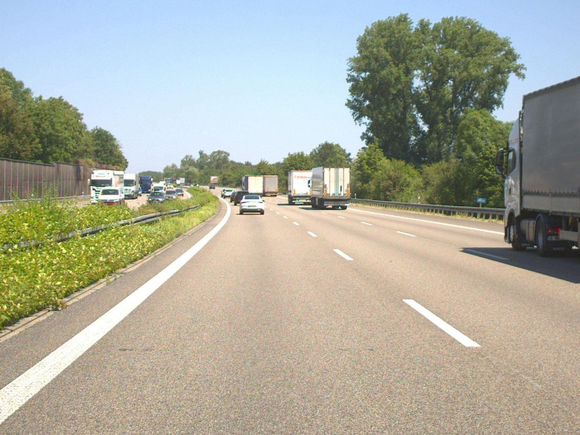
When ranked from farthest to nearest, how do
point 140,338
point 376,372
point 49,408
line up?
point 140,338 → point 376,372 → point 49,408

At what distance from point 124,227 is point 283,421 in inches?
1084

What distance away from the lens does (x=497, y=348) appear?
43.4ft

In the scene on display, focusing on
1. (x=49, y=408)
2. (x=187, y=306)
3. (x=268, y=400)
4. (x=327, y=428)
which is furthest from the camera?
(x=187, y=306)

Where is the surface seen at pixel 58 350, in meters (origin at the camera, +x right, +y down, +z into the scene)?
(-2.27, 1.30, 12.79)

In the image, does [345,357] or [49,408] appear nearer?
[49,408]

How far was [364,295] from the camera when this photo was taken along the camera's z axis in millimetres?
20076

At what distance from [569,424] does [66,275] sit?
11.3m

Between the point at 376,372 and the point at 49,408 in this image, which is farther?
the point at 376,372

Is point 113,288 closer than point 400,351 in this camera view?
No

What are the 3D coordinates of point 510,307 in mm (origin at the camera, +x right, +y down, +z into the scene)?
(3024, 1232, 17938)

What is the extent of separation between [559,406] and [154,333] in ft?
19.6

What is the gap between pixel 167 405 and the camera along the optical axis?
9484mm

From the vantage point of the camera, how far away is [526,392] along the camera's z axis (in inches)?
398

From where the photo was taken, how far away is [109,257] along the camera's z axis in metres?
24.9

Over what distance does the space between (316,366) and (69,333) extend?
12.5ft

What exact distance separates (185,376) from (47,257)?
36.3 ft

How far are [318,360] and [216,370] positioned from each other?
1.27 meters

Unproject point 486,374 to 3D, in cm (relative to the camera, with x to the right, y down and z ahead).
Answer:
(168, 133, 1112)

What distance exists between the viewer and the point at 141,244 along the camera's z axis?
3071 cm

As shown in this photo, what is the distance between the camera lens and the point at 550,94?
3256cm

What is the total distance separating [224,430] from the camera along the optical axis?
841cm

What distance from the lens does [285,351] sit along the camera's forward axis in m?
12.8
